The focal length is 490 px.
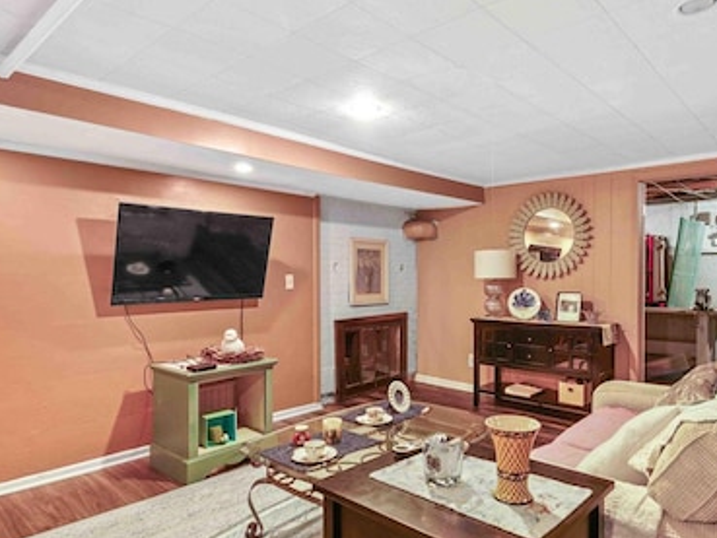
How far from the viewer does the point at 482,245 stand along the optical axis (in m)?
5.21

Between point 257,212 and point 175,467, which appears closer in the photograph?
point 175,467

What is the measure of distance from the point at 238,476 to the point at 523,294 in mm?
2986

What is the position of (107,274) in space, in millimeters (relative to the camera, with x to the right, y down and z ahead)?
(-1701, 52, 3587)

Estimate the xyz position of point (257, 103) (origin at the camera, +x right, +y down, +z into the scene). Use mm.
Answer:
(-549, -930, 2898)

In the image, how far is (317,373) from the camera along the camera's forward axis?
4.76m

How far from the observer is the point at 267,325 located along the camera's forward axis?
4427mm

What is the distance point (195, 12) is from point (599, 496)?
209 centimetres

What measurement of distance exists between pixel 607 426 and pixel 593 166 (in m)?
2.52

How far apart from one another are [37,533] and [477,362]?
11.5 feet

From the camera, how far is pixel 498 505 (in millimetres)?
1100

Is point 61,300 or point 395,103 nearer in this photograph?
point 395,103

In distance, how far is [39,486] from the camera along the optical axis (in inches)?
127

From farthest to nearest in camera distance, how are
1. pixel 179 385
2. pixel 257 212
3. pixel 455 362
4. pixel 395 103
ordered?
pixel 455 362, pixel 257 212, pixel 179 385, pixel 395 103

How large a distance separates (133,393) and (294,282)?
1603mm

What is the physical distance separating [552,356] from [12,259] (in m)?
4.06

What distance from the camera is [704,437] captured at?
1220mm

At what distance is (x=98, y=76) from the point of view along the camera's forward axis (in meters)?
2.58

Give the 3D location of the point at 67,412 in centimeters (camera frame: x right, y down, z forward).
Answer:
(-188, 95, 339)

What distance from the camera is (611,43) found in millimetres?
2027

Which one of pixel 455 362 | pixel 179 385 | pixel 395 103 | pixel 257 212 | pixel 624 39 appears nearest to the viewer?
pixel 624 39

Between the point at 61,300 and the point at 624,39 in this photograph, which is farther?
the point at 61,300

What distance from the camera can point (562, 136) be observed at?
11.1 ft
